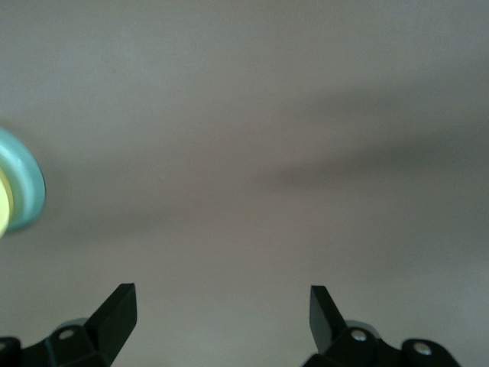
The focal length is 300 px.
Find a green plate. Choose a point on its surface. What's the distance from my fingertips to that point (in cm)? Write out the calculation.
Where the fingertips would meet: at (226, 292), depth ≈ 16.4 cm
Green plate: at (22, 188), depth ≈ 43.8 cm
Forward = object depth − fingertip depth = 43.8 − 16.4 = 27.4 cm
Right of the fingertips ≈ -32.4 cm
Down from the fingertips ≈ -5.4 cm
Straight-line distance = √(forward² + right² + down²) = √(27.4² + (-32.4)² + (-5.4)²) = 42.8 cm
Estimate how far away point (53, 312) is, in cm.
56.5
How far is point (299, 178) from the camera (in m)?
0.45
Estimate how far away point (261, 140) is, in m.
0.43
